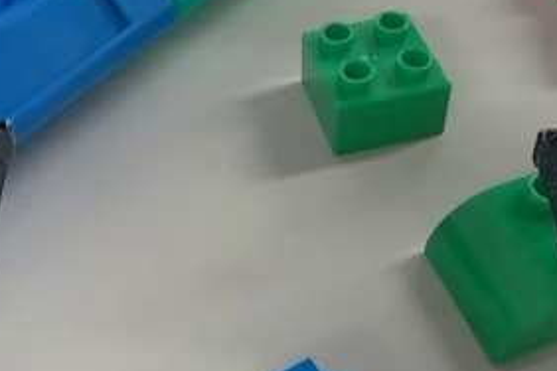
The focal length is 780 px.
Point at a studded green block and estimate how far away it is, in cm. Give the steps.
Pixel: (494, 253)
Edge pixels: (474, 197), (535, 351)
Size in the image = √((535 - 474)² + (351 - 197)²) = 166 px
Real size ≈ 3.5 cm
Depth = focal length × real size / size in the image = 780 × 3.5 / 166 = 16.4 cm
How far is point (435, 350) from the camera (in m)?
0.16
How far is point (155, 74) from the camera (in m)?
0.23
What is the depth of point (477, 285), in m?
0.17
